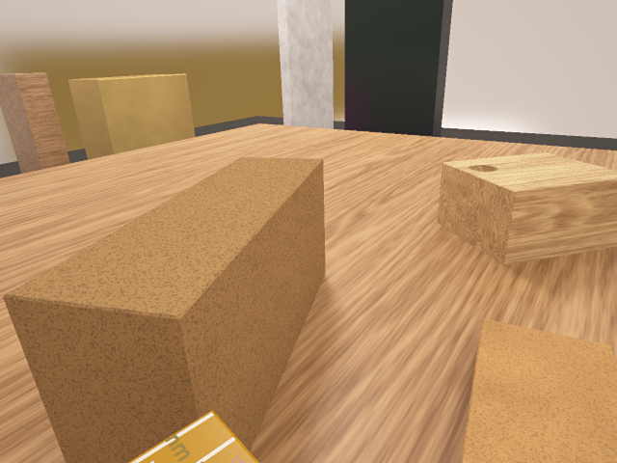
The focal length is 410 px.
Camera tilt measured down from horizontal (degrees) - 23 deg
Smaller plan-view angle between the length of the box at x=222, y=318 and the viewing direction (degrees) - 15 deg
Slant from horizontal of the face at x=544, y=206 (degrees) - 90 deg
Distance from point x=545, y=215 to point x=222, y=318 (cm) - 31.1 cm
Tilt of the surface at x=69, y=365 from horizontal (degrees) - 90 deg
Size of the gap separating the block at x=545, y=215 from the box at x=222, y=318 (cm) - 15.4 cm
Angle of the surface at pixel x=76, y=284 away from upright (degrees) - 90 deg
